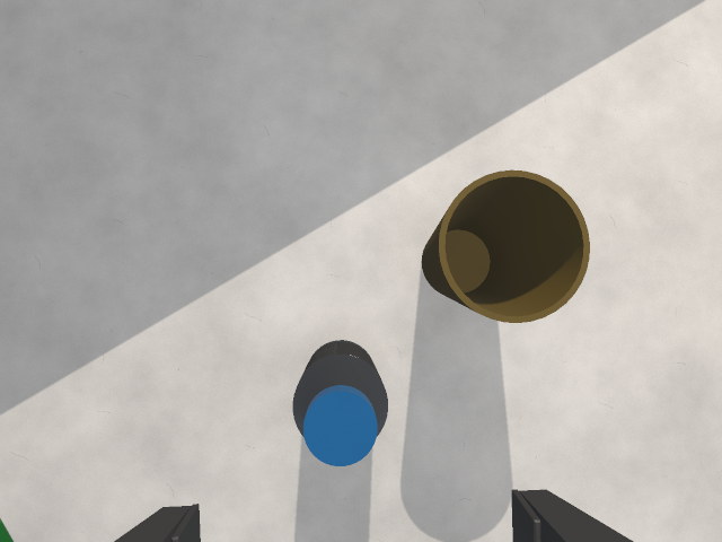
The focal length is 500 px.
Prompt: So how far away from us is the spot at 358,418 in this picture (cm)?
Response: Around 20.1 centimeters.

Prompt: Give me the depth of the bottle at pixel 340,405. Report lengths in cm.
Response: Around 20.1 centimeters.

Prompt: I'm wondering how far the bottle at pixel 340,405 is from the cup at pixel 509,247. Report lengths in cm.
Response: Around 15.9 centimeters.

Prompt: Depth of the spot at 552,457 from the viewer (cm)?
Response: Around 33.7 centimeters.

